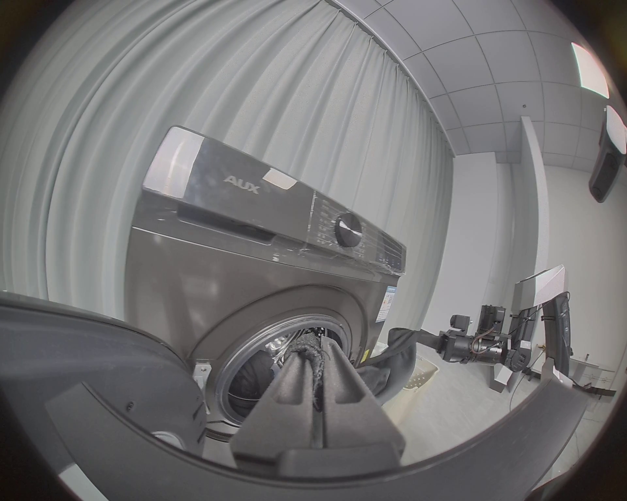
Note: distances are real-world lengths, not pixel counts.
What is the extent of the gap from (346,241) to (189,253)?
23.0cm

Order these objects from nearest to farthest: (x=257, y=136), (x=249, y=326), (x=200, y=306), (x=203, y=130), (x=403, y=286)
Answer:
(x=200, y=306) < (x=249, y=326) < (x=203, y=130) < (x=257, y=136) < (x=403, y=286)

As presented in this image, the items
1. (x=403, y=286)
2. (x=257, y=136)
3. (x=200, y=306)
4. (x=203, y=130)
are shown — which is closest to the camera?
(x=200, y=306)

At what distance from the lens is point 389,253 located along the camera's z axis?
0.410m

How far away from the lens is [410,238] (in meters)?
1.452

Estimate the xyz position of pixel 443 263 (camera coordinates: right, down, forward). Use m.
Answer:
(1.882, 0.197, 2.082)

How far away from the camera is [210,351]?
20.2cm

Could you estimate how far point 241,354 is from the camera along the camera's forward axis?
0.229 meters

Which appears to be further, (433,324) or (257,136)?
(433,324)

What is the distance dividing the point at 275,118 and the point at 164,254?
2.709 feet

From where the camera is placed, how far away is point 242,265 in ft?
0.682

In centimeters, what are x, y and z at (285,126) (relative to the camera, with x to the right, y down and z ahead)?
(-13.5, -60.0, 71.1)

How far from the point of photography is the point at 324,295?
0.312m

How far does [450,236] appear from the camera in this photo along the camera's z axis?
81.11 inches

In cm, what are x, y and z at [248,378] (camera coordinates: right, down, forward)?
(-17.8, 35.4, 37.8)

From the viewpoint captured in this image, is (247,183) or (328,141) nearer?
(247,183)

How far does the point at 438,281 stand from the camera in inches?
82.17

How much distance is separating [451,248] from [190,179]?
2.832 m

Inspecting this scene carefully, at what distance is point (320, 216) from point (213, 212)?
157mm

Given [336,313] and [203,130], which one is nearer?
[336,313]

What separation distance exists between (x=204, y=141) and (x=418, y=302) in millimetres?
2354

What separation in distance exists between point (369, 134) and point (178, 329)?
1.351 meters

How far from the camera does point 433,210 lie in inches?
67.16
